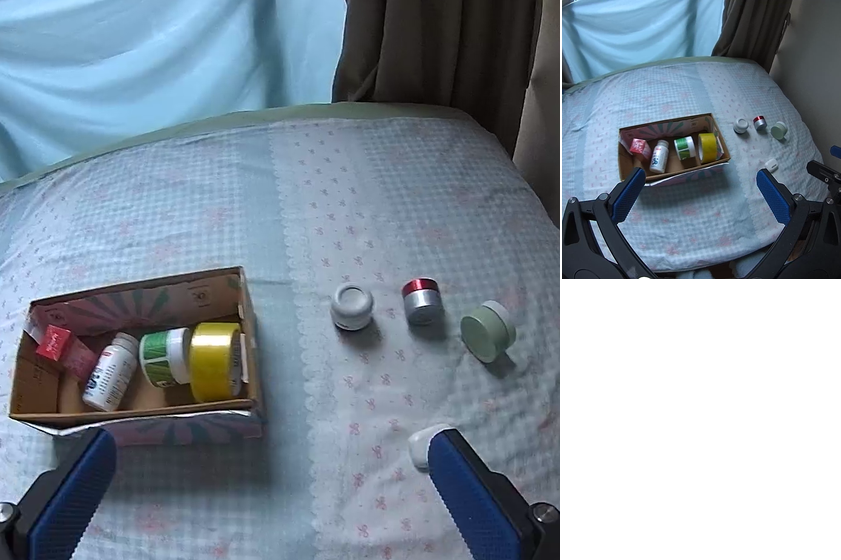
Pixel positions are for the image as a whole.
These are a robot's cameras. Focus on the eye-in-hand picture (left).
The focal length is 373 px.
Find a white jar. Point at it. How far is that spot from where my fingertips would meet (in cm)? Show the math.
Where the fingertips would meet: pixel (272, 430), depth ≈ 12.9 cm
White jar: pixel (351, 307), depth ≈ 44.7 cm
Forward = object depth - fingertip depth = 44.7 - 12.9 = 31.8 cm
Right of the fingertips ≈ 9.9 cm
Down from the fingertips ≈ -6.1 cm
Distance = sqrt(forward^2 + right^2 + down^2) = sqrt(31.8^2 + 9.9^2 + (-6.1)^2) = 33.9 cm
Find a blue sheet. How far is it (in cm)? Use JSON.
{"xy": [123, 35], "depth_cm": 70.5}
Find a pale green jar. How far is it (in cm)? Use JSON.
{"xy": [486, 331], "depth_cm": 39.1}
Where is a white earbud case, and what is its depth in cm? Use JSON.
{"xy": [420, 446], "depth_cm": 38.7}
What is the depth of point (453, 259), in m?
0.51
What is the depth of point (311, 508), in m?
0.38
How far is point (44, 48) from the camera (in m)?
0.67
